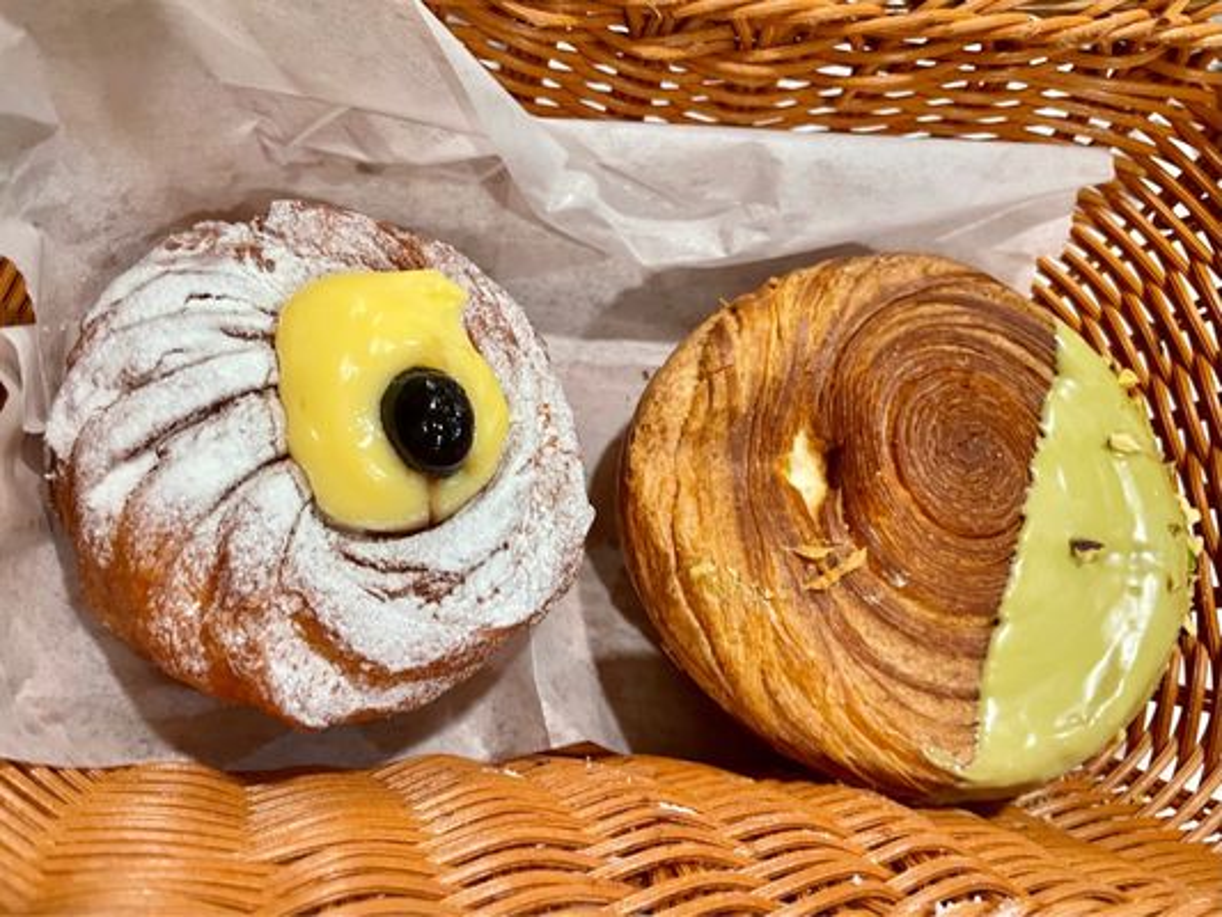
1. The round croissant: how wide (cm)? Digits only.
9.7
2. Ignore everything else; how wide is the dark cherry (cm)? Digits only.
2.0
